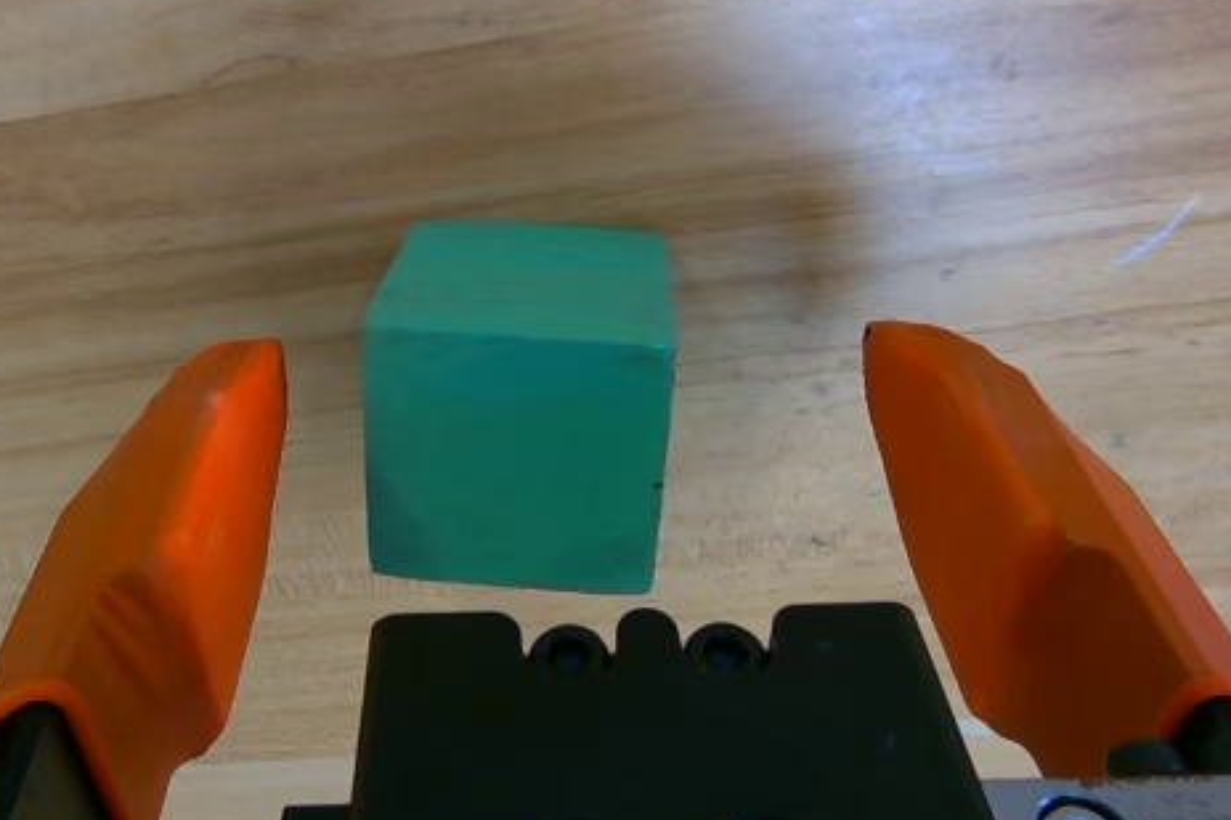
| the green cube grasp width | 4 cm. |
